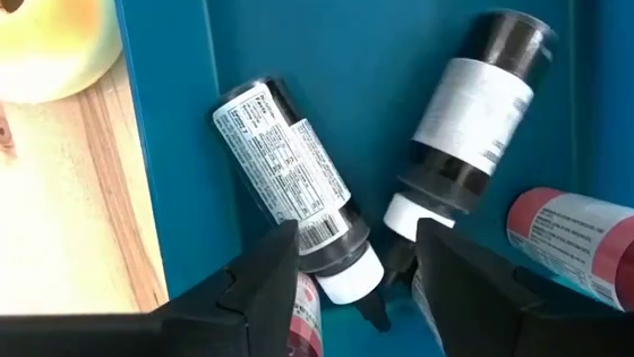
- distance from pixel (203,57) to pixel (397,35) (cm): 9
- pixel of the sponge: Not in the image.
